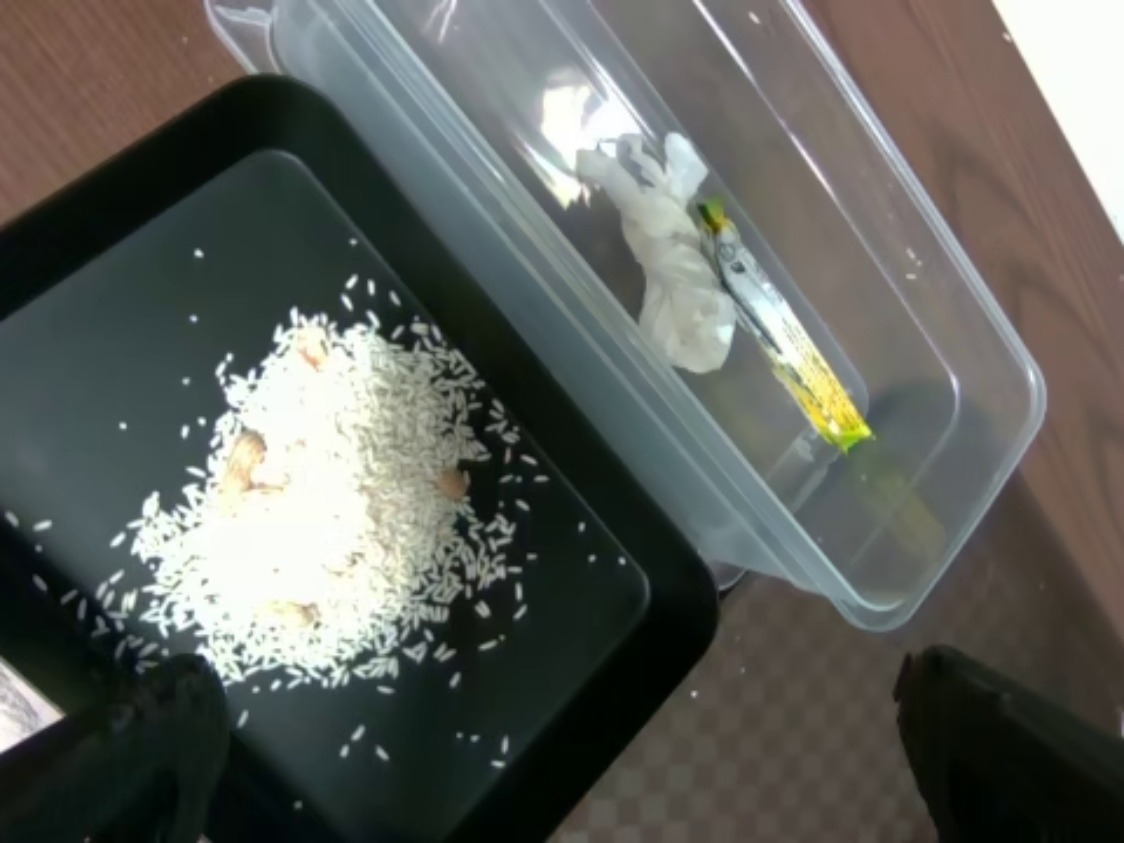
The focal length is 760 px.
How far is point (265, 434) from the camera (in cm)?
28.1
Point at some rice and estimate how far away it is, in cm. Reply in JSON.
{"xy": [329, 528], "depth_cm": 28.8}
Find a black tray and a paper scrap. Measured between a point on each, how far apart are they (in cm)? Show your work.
Black tray: at (15, 352), depth ~ 25.3 cm
Paper scrap: at (656, 235), depth ~ 31.6 cm
Gap across the image ~ 23.0 cm
Depth gap = 31.6 - 25.3 = 6.3 cm
Total distance = sqrt(gap across the image**2 + depth gap**2) = sqrt(23.0**2 + 6.3**2) = 23.8 cm
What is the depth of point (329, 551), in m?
0.287
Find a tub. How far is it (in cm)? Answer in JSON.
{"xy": [972, 352], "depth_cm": 30.5}
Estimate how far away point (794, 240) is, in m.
0.336
